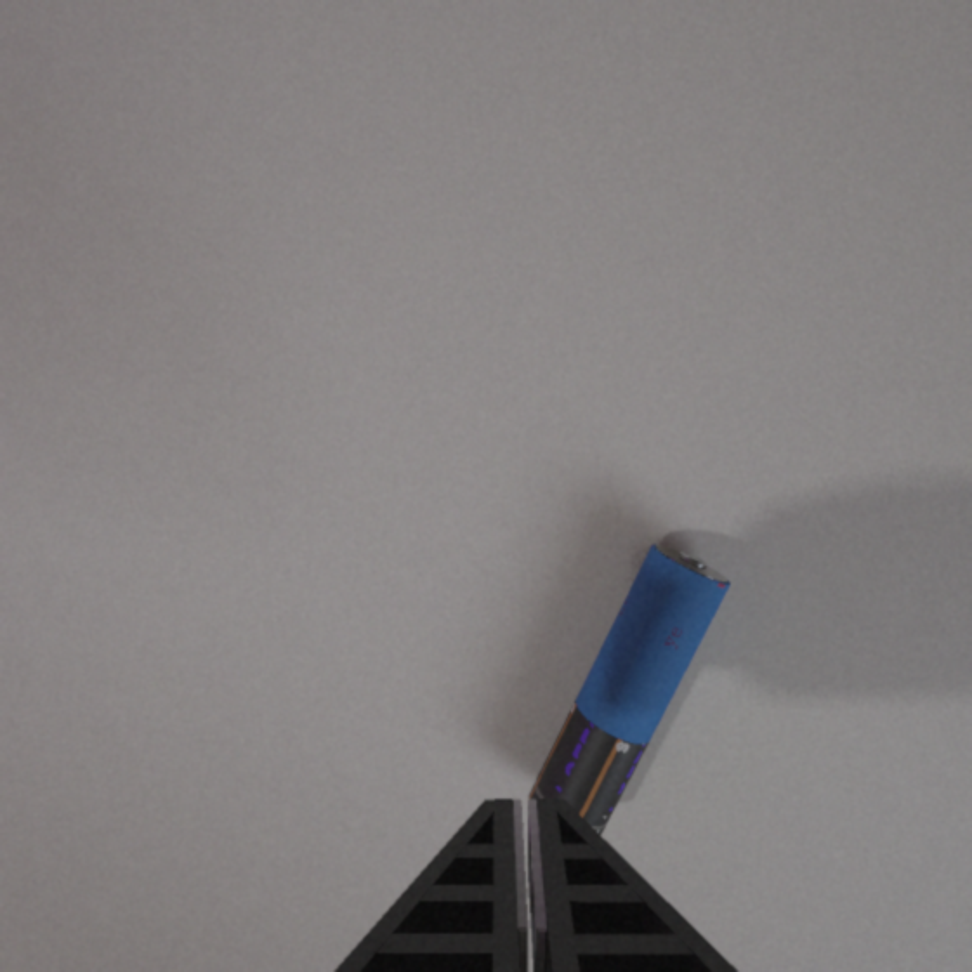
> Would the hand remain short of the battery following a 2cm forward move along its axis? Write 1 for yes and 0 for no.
1
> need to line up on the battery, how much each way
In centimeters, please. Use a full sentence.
The gripper is lined up with the battery once it moves 2.4cm to the right and 0.5cm up.
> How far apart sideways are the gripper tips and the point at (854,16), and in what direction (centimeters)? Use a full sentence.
Compared with the fingertips, the point at (854,16) sits off to the side by 6.7cm to the right.
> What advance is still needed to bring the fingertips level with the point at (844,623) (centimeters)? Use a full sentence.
Only counting the approach direction, the point at (844,623) is forward of the fingertip plane by 6.5cm.
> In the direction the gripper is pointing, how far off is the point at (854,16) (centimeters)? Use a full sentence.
In the pointing direction, the distance still to close between the jaws and the point at (854,16) is 6.4cm.
